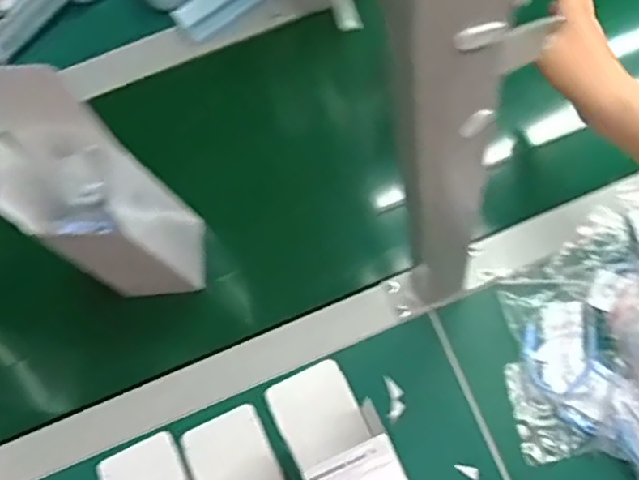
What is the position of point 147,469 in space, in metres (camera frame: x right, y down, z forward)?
(-0.146, 0.204, 0.583)

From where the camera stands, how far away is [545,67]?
45.5 centimetres

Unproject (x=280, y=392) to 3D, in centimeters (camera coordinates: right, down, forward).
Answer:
(-3.0, 13.6, 57.1)

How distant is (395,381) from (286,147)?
40.6 centimetres

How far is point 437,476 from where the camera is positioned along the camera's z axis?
534mm

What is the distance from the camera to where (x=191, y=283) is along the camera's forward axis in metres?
0.61

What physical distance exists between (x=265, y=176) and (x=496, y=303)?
0.42 metres

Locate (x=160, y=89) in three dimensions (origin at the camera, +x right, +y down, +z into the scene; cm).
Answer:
(-18.1, -17.5, 81.6)

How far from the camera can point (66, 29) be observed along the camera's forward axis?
2.466 ft

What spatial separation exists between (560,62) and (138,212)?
1.072ft

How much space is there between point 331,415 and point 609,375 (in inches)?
9.62

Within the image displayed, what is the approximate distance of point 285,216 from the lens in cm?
91.5

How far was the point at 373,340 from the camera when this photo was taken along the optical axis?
1.908ft

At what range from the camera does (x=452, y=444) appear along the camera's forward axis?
541mm

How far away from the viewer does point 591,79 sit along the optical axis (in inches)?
17.08

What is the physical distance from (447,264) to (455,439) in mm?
155

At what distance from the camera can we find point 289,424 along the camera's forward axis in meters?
0.56
